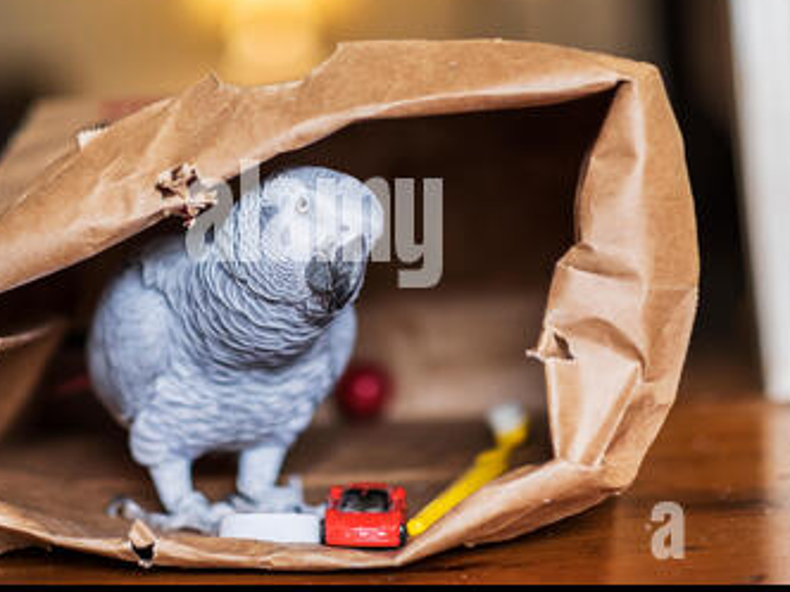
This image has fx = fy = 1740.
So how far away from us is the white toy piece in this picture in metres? 0.901 meters
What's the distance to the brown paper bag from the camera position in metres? 0.873 meters
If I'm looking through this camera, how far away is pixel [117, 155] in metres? 0.886 meters
